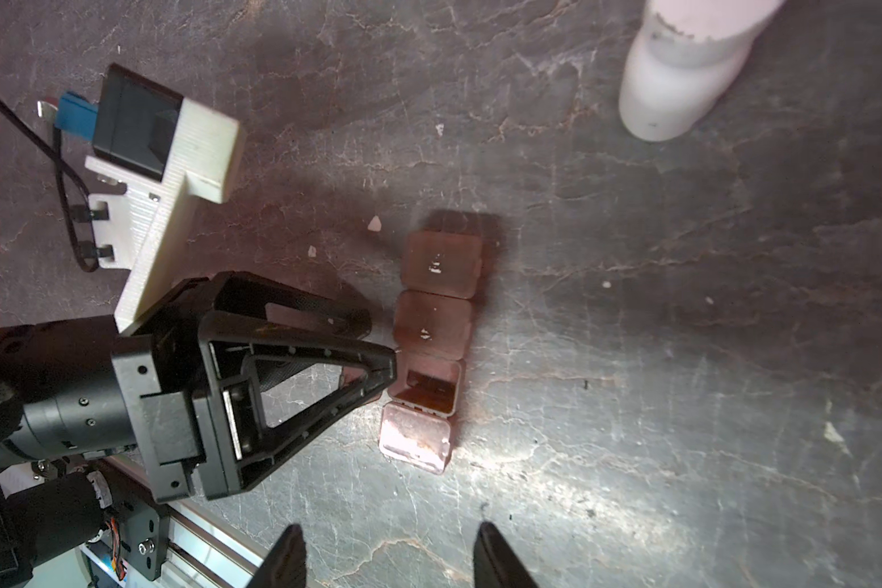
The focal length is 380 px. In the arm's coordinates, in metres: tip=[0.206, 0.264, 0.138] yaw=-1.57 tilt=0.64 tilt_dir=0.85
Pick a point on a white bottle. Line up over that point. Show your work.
White bottle: at (695, 38)
Spot straight below the gripper: (496, 417)
Offset right in the image ≈ 0.067 m
Offset up in the image ≈ 0.123 m
Image right, in the arm's axes = (cos(yaw), sin(yaw)) = (cos(-1.57), sin(-1.57)) = (0.001, -1.000)
Image up, in the arm's axes = (-sin(yaw), cos(yaw)) = (1.000, 0.001)
Move = offset right × image right + offset up × image up = 0.067 × (0.001, -1.000) + 0.123 × (1.000, 0.001) = (0.123, -0.067) m
Goal = tip + move = (0.206, 0.264) + (0.123, -0.067) = (0.329, 0.197) m
Distance to move = √(0.123² + (-0.067)²) = 0.140 m
Lined up before the move (within 0.02 m)? 0.140 ≥ 0.02, so no
